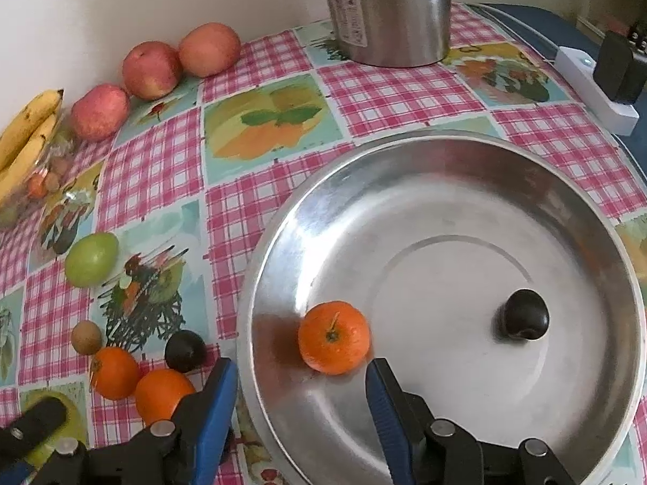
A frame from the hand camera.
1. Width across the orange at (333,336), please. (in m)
Around 0.036 meters, I'd say.
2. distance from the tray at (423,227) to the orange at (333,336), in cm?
9.5 centimeters or so.
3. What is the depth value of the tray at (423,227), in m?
The camera is 0.196 meters from the tray at (423,227).
